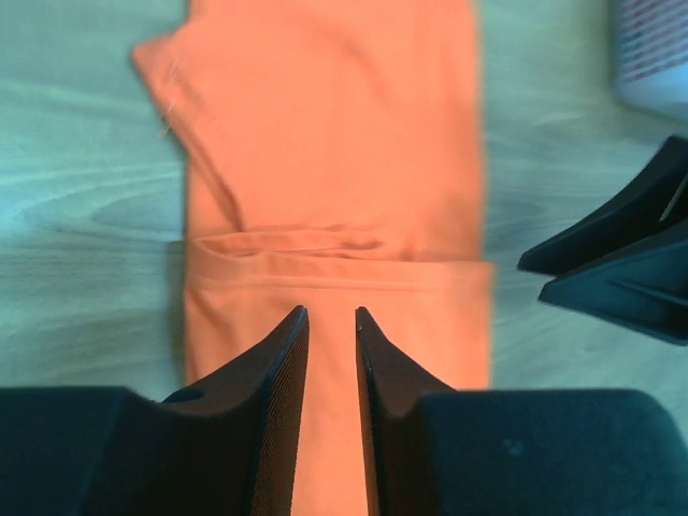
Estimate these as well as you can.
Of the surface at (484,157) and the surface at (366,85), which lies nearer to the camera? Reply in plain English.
That would be the surface at (366,85).
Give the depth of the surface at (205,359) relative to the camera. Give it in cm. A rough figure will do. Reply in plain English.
20 cm from the camera.
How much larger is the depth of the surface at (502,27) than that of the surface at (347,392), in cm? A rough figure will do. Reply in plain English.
by 10 cm
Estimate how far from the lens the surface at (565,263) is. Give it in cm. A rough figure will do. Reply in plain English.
The camera is 27 cm from the surface at (565,263).
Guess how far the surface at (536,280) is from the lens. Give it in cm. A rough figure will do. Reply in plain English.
Approximately 39 cm.
